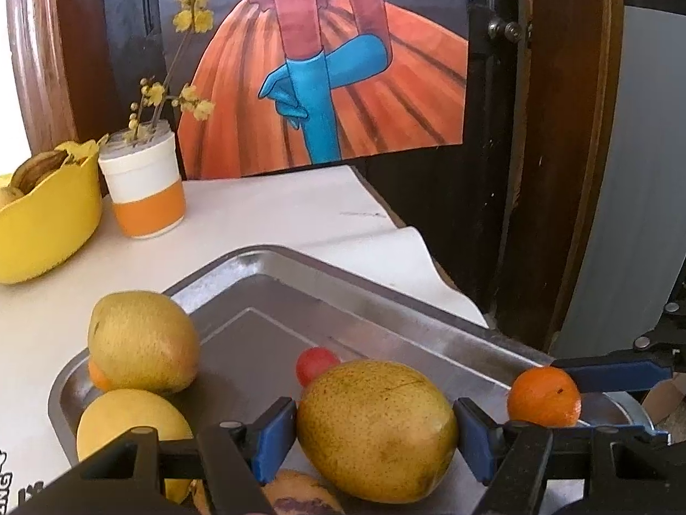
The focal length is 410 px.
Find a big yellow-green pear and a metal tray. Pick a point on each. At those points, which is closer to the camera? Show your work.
Big yellow-green pear: at (375, 429), depth ≈ 12.8 cm
Metal tray: at (371, 306), depth ≈ 24.5 cm
Comparison: 12.8 < 24.5
Answer: big yellow-green pear
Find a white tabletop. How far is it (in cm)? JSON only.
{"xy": [272, 207], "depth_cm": 40.2}
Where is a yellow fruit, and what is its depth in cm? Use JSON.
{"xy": [135, 410], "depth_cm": 14.1}
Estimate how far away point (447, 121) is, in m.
0.809
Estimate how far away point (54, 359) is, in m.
0.231
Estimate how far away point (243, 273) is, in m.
0.291
